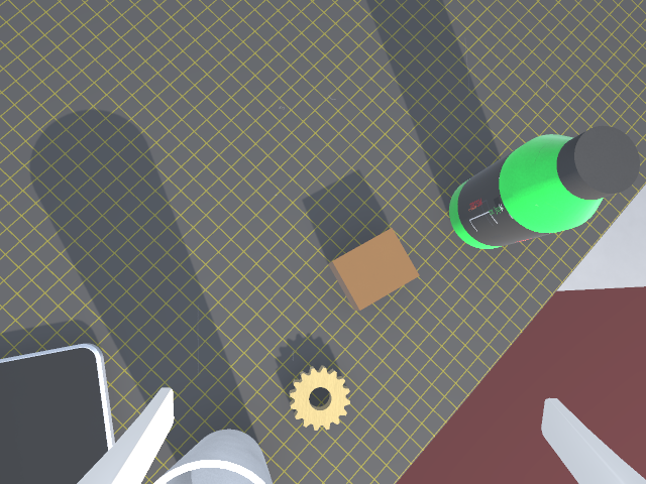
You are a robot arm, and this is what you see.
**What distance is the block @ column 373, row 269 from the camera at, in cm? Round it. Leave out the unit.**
29

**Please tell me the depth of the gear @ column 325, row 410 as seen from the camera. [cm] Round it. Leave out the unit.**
29

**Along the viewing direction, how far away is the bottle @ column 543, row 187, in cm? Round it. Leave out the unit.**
23

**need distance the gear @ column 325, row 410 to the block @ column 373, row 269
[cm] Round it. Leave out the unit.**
9

